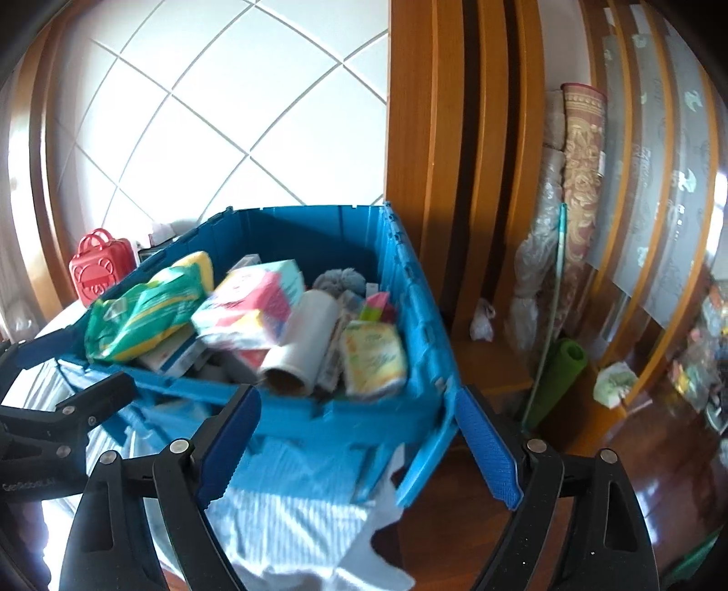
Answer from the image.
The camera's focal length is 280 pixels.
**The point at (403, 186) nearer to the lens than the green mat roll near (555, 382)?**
Yes.

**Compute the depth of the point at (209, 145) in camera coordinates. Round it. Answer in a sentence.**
From the look of it, the point at (209, 145) is 72 cm from the camera.

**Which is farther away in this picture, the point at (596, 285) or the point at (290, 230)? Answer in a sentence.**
When the point at (596, 285) and the point at (290, 230) are compared by camera distance, the farther is the point at (596, 285).

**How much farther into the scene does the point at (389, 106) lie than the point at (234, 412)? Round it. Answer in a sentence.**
Compared with the point at (234, 412), the point at (389, 106) is farther from the lens by 53 cm.

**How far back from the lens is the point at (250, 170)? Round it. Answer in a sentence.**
Looking through the camera, the point at (250, 170) is about 78 cm away.

